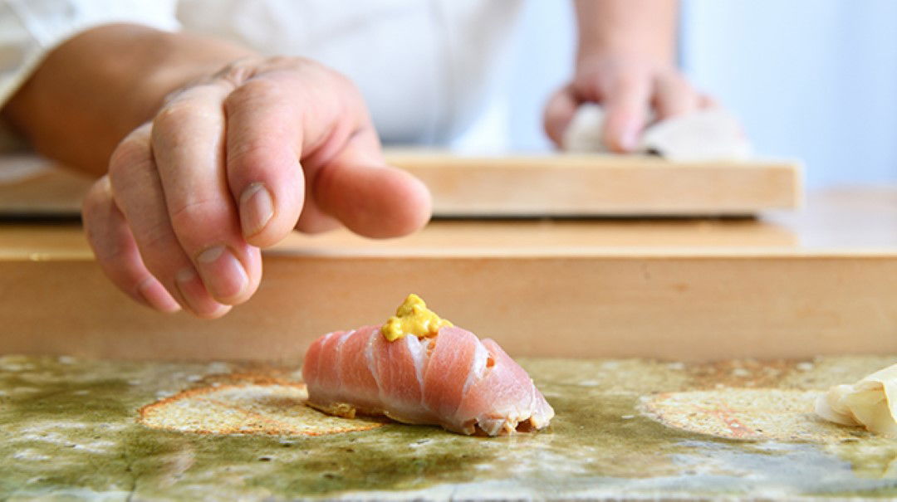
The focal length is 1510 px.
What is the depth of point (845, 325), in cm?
47.9
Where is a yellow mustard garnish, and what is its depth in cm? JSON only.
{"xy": [413, 320], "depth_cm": 39.7}
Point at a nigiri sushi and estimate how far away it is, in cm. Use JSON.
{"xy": [423, 376], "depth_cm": 38.7}
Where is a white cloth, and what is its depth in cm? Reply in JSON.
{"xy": [666, 135], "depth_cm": 68.0}
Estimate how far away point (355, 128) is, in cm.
48.8
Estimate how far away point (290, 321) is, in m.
0.486
